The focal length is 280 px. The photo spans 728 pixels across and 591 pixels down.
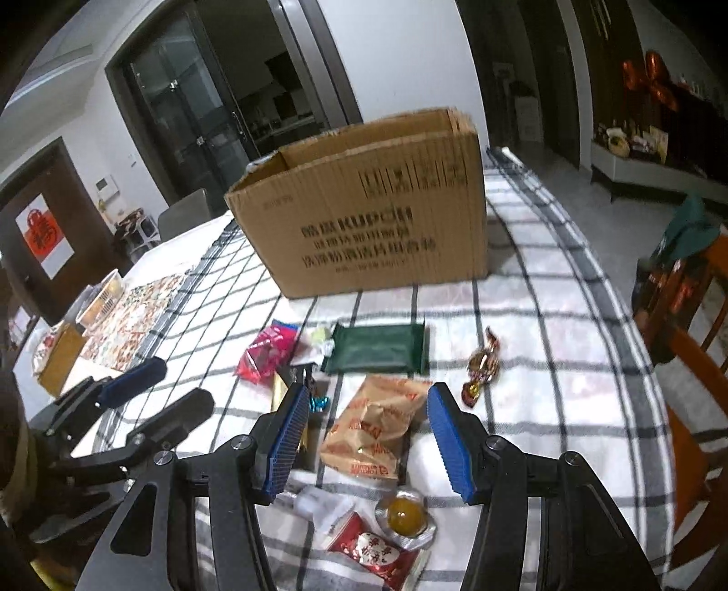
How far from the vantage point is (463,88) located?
925 millimetres

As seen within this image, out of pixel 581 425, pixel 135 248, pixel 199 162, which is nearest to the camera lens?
pixel 581 425

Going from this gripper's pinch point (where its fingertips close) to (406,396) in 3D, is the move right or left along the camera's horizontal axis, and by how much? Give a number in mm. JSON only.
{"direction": "right", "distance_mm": 23}

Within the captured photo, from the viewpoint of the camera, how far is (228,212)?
76.1 centimetres

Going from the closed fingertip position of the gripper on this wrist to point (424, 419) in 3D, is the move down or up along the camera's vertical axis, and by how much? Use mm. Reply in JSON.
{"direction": "down", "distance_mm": 40}

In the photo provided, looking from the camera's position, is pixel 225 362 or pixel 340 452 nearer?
pixel 340 452

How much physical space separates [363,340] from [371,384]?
2.29 inches

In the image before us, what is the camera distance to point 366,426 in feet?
0.524

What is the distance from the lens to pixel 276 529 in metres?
0.155

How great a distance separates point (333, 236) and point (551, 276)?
0.220 metres

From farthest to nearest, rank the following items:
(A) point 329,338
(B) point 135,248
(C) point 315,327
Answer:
1. (B) point 135,248
2. (C) point 315,327
3. (A) point 329,338

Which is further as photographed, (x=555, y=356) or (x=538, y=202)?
(x=538, y=202)

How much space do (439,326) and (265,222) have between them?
7.42 inches

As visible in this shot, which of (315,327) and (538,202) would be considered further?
(538,202)

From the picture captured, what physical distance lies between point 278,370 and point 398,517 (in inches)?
6.01

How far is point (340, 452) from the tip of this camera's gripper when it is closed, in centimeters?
7.3

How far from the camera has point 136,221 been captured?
61.75 inches

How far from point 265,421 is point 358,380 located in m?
0.145

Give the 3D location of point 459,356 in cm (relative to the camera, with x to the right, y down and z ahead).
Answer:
(7.4, 3.5, 21.8)

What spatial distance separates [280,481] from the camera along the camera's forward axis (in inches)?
2.86

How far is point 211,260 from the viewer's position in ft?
1.738

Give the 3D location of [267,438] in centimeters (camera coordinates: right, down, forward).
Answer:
(-3.2, 4.0, 8.0)

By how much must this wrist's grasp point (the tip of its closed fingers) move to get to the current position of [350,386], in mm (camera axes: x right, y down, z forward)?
(-16, 25, 101)

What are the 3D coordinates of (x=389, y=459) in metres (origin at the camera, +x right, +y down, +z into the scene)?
(0.012, 0.087, 0.152)

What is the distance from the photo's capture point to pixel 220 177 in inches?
60.90

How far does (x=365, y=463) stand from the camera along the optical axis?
0.159m

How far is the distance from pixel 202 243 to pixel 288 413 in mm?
735
